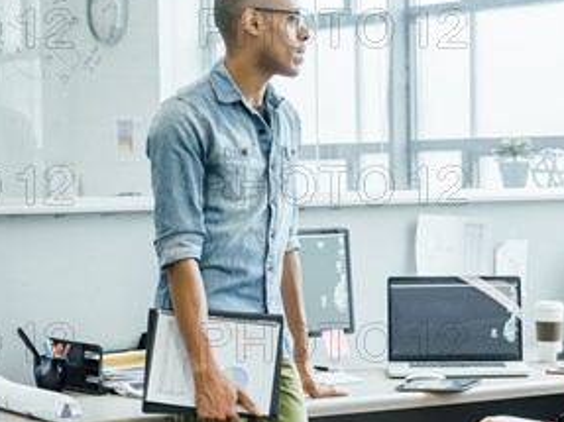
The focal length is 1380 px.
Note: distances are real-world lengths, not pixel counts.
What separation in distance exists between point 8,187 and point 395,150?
1.46 meters

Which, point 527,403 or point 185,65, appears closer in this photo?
point 527,403

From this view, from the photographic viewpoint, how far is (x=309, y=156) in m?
5.04

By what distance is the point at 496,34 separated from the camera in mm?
5163

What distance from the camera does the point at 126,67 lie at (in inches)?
214

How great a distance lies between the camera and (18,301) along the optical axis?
324 cm

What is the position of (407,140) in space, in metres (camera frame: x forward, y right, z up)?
(5.38, 0.49, 0.28)

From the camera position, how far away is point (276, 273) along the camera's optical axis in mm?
2844

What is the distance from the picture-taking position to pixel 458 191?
3.86 m

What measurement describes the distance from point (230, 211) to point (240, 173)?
78 mm

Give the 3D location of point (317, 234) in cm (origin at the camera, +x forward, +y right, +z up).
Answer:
(346, 9, -6)

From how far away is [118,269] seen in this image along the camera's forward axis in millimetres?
3363

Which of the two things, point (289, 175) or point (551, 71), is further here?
point (551, 71)

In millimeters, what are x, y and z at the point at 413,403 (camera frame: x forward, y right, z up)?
(3066, 294, -431)

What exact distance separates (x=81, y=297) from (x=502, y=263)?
1203 millimetres

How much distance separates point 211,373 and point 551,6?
2.62m

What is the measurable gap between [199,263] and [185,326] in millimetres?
147

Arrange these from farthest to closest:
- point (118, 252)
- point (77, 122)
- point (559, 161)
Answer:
point (77, 122) > point (559, 161) > point (118, 252)

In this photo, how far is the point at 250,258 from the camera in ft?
9.13

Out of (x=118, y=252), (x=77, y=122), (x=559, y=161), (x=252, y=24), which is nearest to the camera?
(x=252, y=24)

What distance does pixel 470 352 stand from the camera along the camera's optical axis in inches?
135

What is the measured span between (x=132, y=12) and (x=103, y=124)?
632 millimetres

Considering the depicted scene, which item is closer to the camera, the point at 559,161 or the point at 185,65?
the point at 559,161
